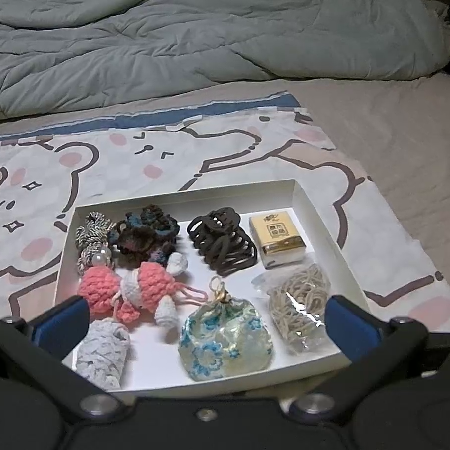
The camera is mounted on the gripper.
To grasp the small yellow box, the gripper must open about 2.2 inches.
